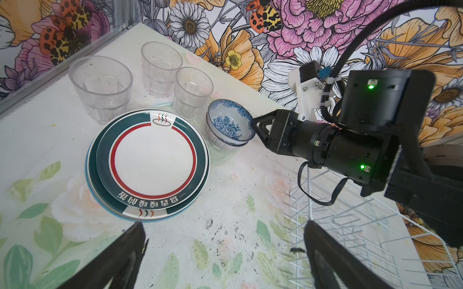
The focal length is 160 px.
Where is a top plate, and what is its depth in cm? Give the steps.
Location: (153, 158)
Edges: (139, 208), (164, 111)
Size in the image = √((164 - 139)² + (208 - 111)²) = 100 px
True size ≈ 17.8 cm
Distance = focal length · true size / size in the image = 160 · 17.8 / 100 = 28.5 cm
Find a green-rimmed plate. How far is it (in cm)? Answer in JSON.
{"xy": [126, 212], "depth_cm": 23.2}
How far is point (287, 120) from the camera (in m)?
0.245
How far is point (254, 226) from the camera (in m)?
0.342
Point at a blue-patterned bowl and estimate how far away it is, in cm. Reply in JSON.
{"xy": [230, 118], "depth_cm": 40.5}
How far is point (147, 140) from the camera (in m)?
0.308
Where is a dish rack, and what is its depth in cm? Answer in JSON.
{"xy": [365, 223], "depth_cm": 49.7}
